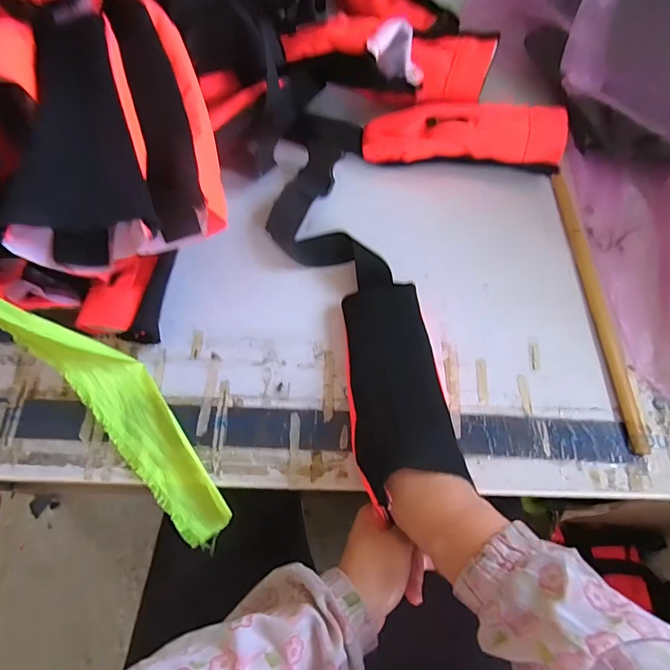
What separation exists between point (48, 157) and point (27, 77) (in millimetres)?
69

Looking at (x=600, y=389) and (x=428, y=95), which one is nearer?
(x=600, y=389)

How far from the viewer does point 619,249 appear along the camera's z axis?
0.512 metres

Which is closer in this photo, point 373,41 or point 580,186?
point 373,41

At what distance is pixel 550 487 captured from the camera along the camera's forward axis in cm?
42.3

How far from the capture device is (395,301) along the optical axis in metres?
0.465

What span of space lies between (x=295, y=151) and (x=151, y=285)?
231 mm

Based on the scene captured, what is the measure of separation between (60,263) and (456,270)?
14.67 inches

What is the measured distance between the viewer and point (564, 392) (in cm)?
45.7

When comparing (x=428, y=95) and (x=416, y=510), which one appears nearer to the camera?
(x=416, y=510)

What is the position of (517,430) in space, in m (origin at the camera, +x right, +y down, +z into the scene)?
(0.174, 0.092, 0.442)

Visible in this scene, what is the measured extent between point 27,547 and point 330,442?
101.2 cm

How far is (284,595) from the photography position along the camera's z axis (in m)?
0.354

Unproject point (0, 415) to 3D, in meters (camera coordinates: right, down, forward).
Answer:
(-0.319, 0.077, 0.441)

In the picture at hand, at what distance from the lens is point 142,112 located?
40.7cm

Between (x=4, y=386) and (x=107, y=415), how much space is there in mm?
114

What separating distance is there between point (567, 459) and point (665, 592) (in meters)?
0.841

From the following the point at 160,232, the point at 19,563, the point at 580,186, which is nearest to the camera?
the point at 160,232

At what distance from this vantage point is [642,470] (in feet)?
1.402

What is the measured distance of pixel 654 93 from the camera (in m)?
0.523

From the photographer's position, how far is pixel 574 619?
10.39 inches

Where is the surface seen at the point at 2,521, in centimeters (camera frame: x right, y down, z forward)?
(-77.5, 43.4, 107.8)

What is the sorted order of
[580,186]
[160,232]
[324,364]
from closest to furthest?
[160,232] → [324,364] → [580,186]
